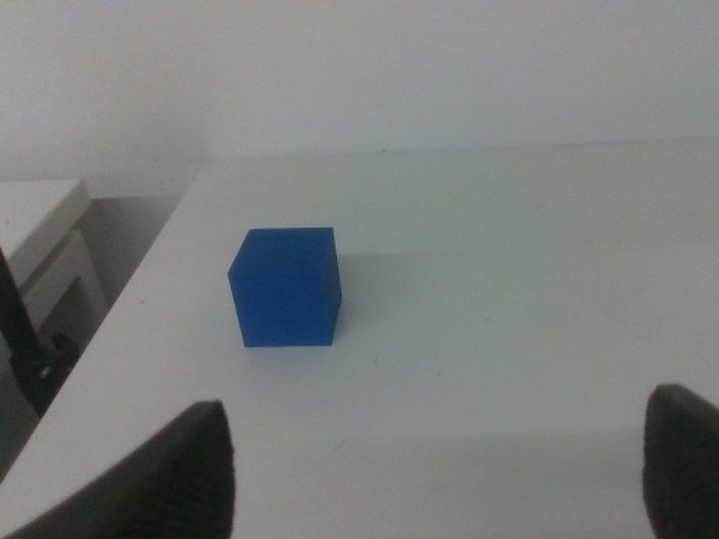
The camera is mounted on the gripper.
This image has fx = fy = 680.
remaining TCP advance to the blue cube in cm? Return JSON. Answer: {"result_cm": 23.9}
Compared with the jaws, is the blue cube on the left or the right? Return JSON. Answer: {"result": "left"}
